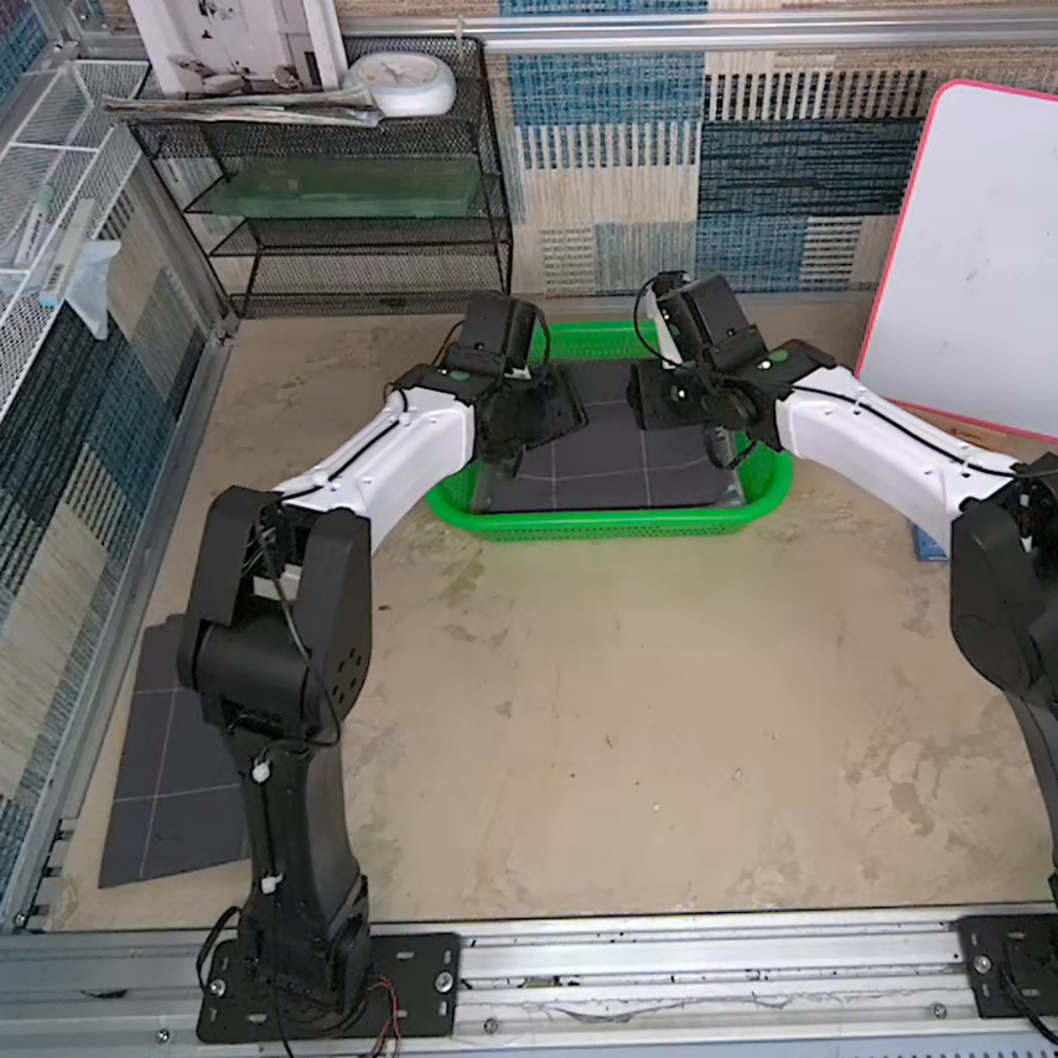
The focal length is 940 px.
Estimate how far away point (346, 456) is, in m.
0.609
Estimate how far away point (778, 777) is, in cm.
85.4
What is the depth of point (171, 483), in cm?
112.9
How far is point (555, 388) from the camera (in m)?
0.892
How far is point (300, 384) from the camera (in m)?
1.149
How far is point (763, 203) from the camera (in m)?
1.164
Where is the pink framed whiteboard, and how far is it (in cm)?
(1044, 238), 94.0 cm
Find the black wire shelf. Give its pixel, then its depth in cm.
(403, 216), 94.8 cm
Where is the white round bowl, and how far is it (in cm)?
(402, 84), 91.1 cm
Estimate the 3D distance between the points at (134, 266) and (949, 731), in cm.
100.6
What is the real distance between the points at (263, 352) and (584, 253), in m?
0.427
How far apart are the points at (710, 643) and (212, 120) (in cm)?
67.0
